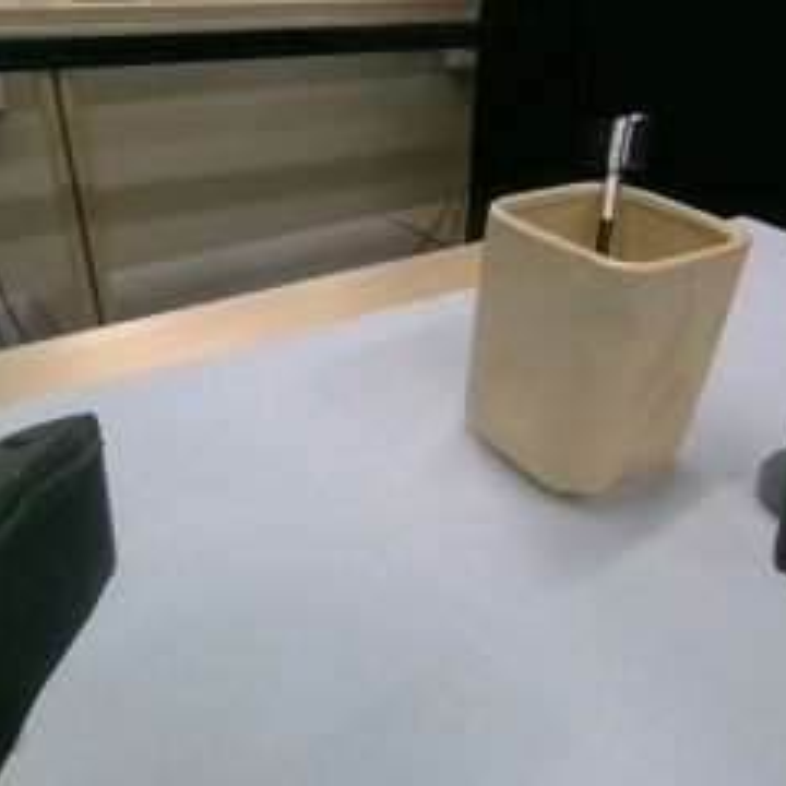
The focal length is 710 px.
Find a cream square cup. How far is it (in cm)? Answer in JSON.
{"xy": [600, 335], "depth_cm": 25.1}
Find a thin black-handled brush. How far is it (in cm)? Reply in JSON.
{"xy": [614, 178], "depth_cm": 30.7}
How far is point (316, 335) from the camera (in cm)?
40.6
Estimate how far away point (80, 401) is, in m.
0.342
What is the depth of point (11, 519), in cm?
7.0
